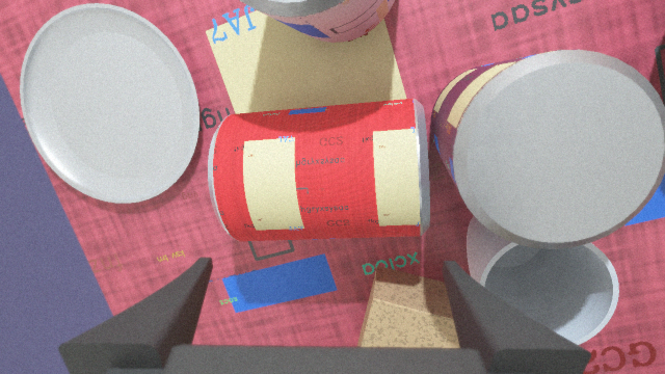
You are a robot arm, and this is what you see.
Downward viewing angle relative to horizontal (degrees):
73°
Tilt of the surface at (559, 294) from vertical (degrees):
4°
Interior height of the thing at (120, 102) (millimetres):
8 millimetres
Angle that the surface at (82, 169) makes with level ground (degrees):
21°
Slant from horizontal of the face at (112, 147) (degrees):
0°
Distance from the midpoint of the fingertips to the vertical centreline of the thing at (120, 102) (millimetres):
175 millimetres
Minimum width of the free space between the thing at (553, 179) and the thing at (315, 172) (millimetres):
5 millimetres
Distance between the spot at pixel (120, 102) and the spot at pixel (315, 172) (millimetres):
167 millimetres
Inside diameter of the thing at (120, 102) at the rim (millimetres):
125 millimetres
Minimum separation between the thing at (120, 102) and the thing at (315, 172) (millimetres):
31 millimetres
